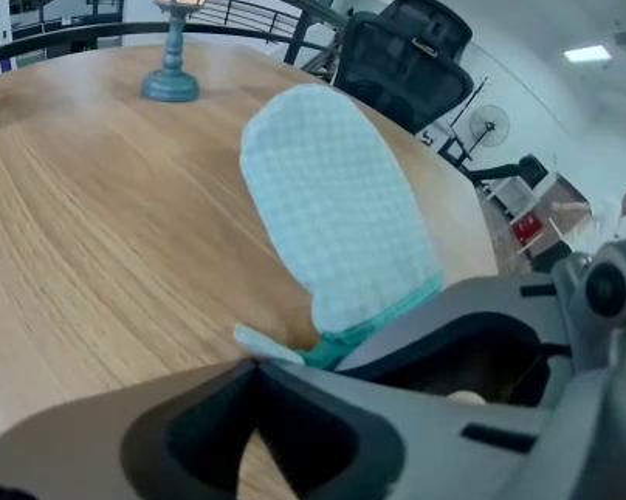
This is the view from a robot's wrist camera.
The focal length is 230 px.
Pick the nearer of the surface at (409, 257) and the surface at (225, 327).
1) the surface at (225, 327) 2) the surface at (409, 257)
1)
the surface at (185, 387) further from lens than the surface at (290, 287)
1) Yes 2) No
2)
Could you check if the surface at (219, 236) is closer to the camera than 20 cm?
1) No 2) Yes
2)
How far is the surface at (417, 121) from me, looking through this camera?
1) 91.5 cm 2) 43.8 cm 3) 190.9 cm
1)
